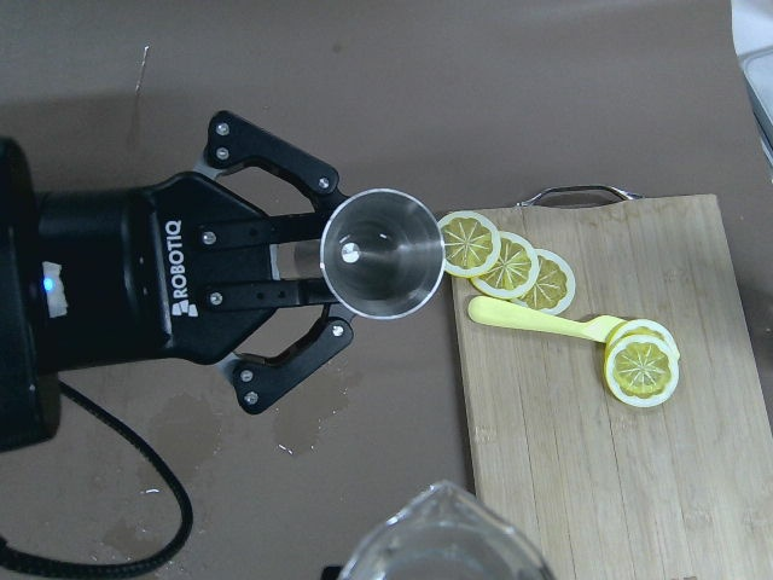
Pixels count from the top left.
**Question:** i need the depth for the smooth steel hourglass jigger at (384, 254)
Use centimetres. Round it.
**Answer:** 25 cm

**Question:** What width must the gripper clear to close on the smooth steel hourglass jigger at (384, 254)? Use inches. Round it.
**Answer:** 2 in

